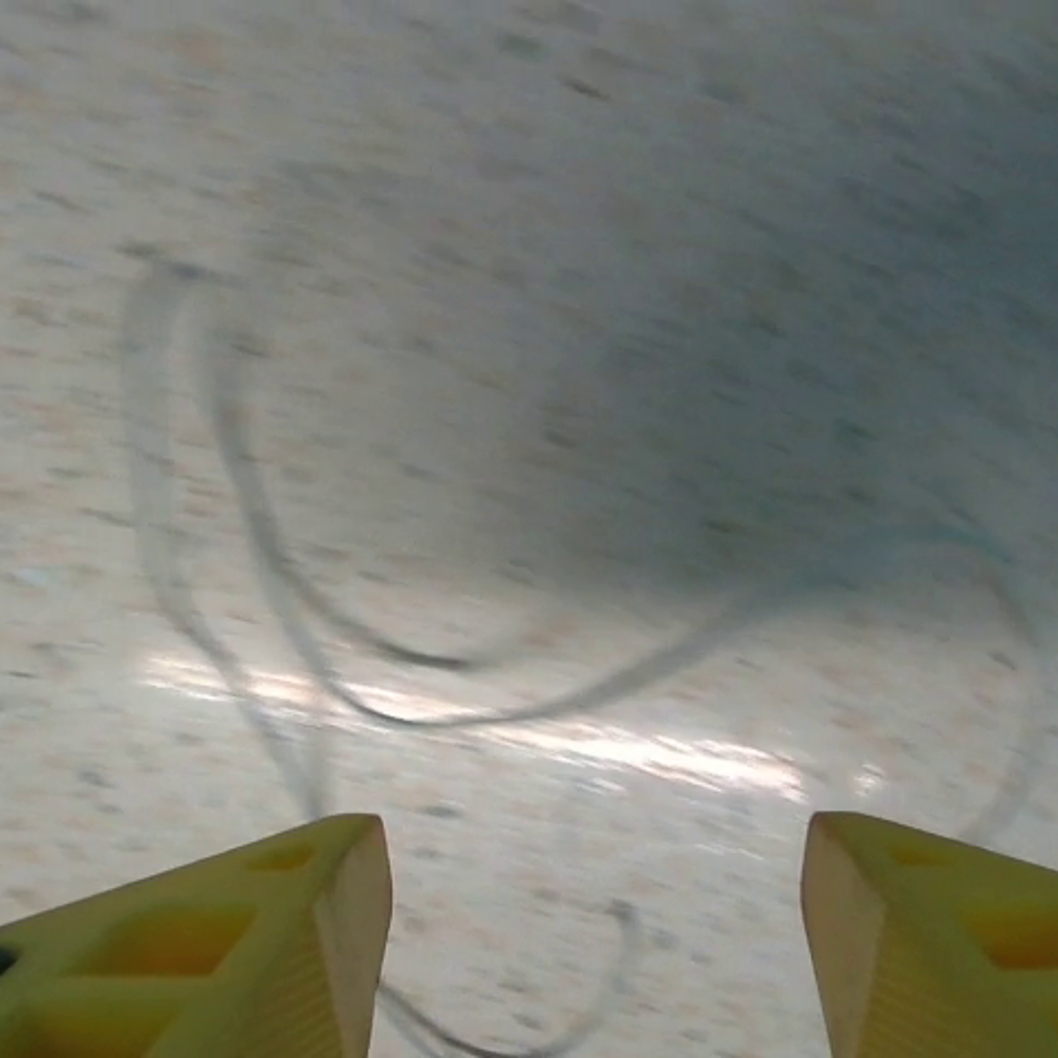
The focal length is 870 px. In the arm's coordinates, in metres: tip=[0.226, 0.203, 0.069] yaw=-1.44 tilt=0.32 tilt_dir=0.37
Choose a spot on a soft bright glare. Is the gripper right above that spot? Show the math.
Soft bright glare: pixel (699, 761)
Where the gripper would land: (619, 685)
Error right in the image: about 0.014 m
Error up in the image: about -0.014 m
Image right, in the arm's axes = (cos(yaw), sin(yaw)) = (cos(-1.44), sin(-1.44)) = (0.130, -0.991)
Image up, in the arm's axes = (-sin(yaw), cos(yaw)) = (0.991, 0.130)
Move = error right * image right + error up * image up = 0.014 * (0.130, -0.991) + (-0.014) * (0.991, 0.130) = (-0.012, -0.016) m
Target = tip + move = (0.226, 0.203) + (-0.012, -0.016) = (0.214, 0.187) m
Distance to move = sqrt((-0.012)^2 + (-0.016)^2) = 0.02000 m
Lined up (within 0.02 m)? 0.02000 >= 0.02, so no
